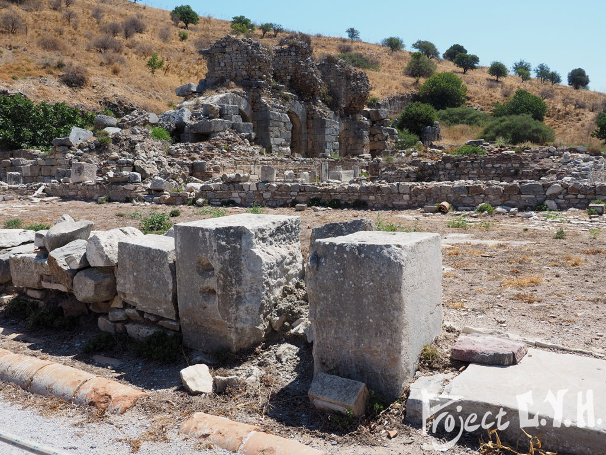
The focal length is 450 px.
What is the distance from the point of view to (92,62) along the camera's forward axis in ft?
105

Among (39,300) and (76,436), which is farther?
(39,300)

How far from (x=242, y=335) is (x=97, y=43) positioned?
37.4 metres

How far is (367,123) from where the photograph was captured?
2827cm

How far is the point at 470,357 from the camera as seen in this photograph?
3.13 meters

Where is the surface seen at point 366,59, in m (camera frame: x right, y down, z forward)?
(7.52, -19.83, 53.69)

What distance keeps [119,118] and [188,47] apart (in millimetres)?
20067

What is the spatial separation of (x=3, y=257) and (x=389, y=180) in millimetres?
13778

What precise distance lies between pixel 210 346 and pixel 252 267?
834 mm

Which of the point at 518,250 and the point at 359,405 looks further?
the point at 518,250

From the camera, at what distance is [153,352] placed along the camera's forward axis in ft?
13.4

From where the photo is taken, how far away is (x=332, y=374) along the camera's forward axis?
3172 mm

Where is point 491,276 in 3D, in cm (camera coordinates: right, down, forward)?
(232, 61, 560)

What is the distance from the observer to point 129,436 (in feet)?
9.39

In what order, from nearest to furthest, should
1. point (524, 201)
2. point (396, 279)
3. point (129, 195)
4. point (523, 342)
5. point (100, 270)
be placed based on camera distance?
point (396, 279) < point (523, 342) < point (100, 270) < point (524, 201) < point (129, 195)

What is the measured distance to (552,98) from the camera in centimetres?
4562

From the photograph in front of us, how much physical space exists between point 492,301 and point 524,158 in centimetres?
1564

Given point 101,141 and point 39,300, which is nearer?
point 39,300

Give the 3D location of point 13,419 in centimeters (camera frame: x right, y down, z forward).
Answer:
(-204, 135, 320)

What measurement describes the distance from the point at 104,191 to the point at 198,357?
40.0 ft

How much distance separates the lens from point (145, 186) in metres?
14.2

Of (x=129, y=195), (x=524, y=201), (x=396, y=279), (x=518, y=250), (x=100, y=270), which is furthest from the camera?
(x=129, y=195)

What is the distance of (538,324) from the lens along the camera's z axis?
13.3ft
